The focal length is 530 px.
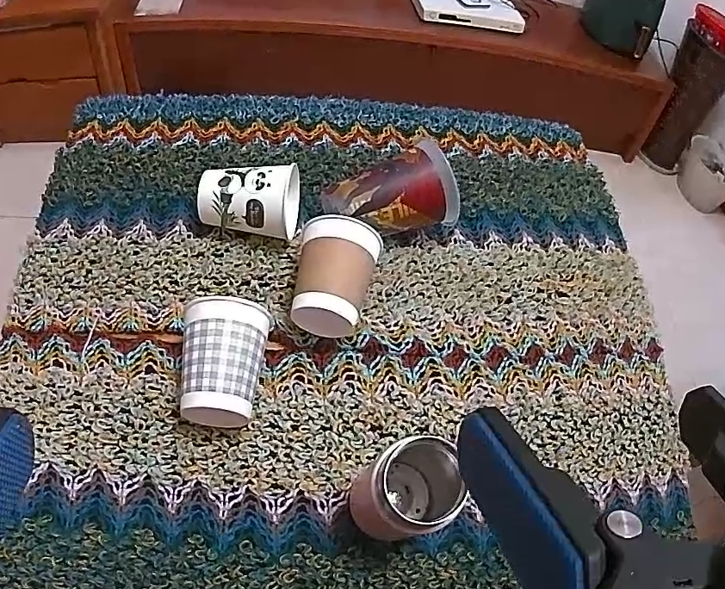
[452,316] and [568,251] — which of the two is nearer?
[452,316]

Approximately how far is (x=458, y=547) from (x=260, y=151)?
0.437m

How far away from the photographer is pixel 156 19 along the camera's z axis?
1177 mm

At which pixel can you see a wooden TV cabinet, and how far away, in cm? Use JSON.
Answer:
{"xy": [393, 51], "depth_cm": 132.7}

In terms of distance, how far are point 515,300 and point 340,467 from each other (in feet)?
0.771

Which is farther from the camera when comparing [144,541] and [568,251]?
[568,251]

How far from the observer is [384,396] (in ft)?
1.433

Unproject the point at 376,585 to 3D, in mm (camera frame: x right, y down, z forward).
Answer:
(21, 216, 355)

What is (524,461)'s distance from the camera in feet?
0.313

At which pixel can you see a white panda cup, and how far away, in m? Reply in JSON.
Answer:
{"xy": [250, 201], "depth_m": 0.450}

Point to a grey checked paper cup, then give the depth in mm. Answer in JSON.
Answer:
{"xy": [221, 361], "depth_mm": 364}

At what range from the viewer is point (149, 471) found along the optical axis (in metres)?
0.366

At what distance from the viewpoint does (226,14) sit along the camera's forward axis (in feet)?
3.992

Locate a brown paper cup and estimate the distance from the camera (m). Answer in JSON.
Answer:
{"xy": [333, 275], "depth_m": 0.415}

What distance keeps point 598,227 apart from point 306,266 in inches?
14.49

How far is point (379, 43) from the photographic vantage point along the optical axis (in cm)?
130.0

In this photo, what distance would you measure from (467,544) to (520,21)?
140.8 cm

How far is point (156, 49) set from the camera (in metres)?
1.256

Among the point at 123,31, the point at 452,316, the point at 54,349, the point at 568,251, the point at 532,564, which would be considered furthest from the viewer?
the point at 123,31

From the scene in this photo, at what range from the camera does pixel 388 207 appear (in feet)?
1.544

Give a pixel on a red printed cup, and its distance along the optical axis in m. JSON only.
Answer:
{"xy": [398, 197], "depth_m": 0.469}

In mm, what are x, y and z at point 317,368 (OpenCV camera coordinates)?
(-36, 61, 437)
